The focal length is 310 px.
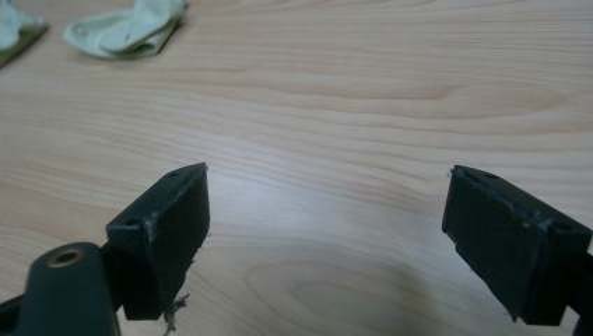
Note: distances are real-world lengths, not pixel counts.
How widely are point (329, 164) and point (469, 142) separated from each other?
0.070m

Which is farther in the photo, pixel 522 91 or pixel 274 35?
pixel 274 35

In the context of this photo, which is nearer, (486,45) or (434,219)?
(434,219)

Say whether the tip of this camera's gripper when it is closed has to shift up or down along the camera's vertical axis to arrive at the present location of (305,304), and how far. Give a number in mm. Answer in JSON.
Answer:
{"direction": "down", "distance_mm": 48}

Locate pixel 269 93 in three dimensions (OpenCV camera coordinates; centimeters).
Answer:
(-1.7, -4.8, 19.5)

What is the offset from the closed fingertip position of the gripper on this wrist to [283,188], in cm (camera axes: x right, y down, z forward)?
(-1.5, 0.4, 4.0)

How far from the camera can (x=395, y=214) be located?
0.135 metres

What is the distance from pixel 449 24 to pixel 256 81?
13.7cm

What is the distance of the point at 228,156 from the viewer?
171 mm

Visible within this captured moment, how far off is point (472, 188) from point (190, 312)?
11.5cm

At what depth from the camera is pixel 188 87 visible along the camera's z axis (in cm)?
21.4

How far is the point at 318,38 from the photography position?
0.221 meters

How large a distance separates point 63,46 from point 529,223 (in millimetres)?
369

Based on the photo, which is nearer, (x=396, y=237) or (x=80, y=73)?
(x=396, y=237)

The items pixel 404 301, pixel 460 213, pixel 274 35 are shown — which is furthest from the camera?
pixel 274 35

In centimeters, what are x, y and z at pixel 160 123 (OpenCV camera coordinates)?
(-8.8, -2.8, 19.6)

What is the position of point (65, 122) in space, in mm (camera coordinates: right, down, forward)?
(-164, -32, 215)

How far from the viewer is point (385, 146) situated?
157 mm

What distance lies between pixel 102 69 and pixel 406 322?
10.97 inches

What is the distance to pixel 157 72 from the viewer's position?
0.232 meters

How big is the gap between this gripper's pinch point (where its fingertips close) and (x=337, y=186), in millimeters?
37

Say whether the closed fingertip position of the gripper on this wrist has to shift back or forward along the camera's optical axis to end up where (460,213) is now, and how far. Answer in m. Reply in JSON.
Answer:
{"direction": "back", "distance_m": 0.026}

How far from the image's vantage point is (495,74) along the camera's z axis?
173mm

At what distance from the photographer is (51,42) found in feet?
0.961

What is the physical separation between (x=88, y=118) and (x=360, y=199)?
0.644 feet

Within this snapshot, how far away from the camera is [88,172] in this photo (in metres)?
0.182

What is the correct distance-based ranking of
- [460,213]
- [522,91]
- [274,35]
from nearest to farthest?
[460,213], [522,91], [274,35]
